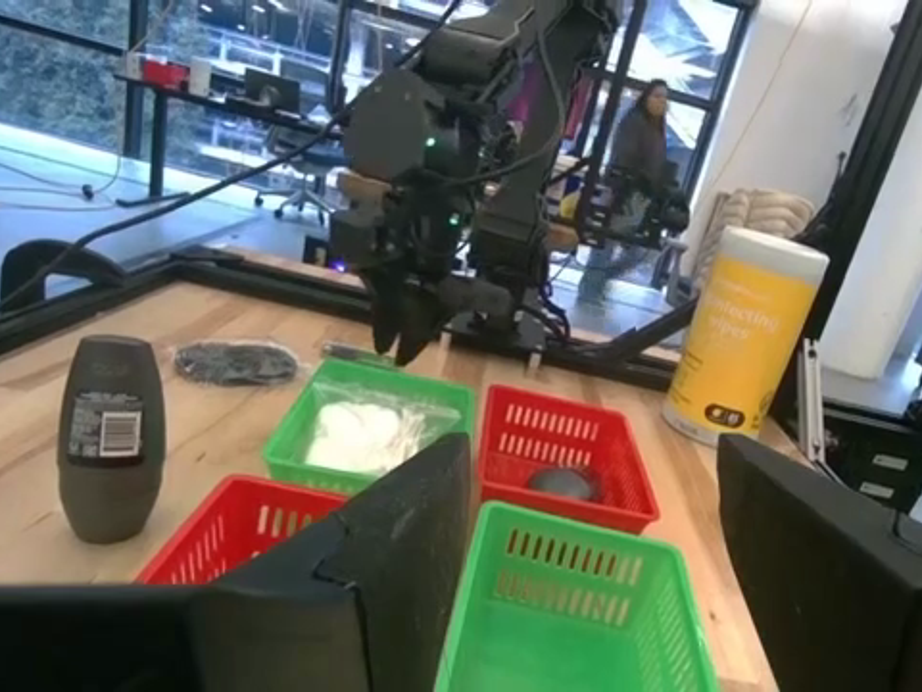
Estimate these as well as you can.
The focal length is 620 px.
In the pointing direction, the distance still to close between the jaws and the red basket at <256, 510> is 165 mm.
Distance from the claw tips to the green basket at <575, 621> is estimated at 275 mm.
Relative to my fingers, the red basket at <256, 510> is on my left.
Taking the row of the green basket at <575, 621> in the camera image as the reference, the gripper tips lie above it.
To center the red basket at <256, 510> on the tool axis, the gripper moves 155 mm left and 123 mm down.
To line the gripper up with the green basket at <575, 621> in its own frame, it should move 5 mm right and 207 mm down.
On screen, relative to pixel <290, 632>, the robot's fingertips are higher.
